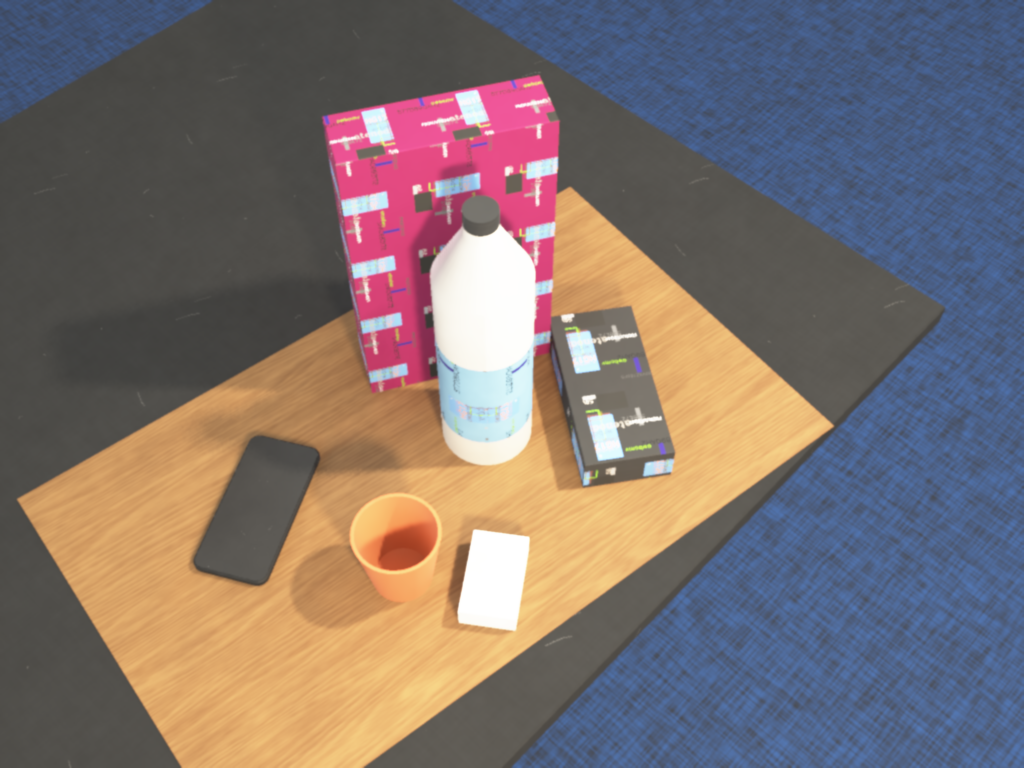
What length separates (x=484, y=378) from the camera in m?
1.08

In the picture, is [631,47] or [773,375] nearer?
[773,375]

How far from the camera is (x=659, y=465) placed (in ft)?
3.84

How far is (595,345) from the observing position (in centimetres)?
122.8

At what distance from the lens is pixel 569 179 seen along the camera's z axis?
1.42m

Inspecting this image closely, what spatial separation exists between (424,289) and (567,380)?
0.564ft

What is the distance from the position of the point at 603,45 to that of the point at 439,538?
6.046 feet

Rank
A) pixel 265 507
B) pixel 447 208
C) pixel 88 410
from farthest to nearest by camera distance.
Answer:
pixel 88 410 > pixel 265 507 > pixel 447 208

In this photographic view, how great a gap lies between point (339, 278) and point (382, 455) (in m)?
0.23

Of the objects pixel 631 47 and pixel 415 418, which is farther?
pixel 631 47

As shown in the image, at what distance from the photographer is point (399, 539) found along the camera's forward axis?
1.13 m

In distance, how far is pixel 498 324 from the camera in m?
1.02

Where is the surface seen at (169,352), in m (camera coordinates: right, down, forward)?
(-0.355, -0.033, 1.276)

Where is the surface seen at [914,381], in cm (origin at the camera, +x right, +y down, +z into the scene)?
(70.2, -0.4, 214.5)

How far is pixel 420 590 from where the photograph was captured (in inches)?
43.38

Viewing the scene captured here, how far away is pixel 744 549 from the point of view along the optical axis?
1.95 metres

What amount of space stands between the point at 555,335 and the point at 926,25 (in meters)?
1.86
